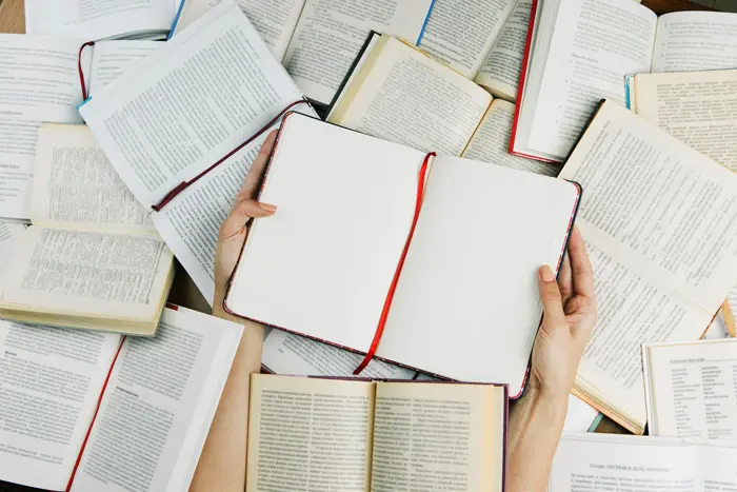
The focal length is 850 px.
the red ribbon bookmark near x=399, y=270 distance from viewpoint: 0.797 m
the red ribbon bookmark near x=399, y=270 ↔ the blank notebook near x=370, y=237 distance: 0.041 m
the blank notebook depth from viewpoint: 0.797 m
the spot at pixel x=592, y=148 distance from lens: 0.849 m
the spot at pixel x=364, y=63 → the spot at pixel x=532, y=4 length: 0.184 m
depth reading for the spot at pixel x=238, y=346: 0.810 m
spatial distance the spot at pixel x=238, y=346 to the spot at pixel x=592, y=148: 0.399 m
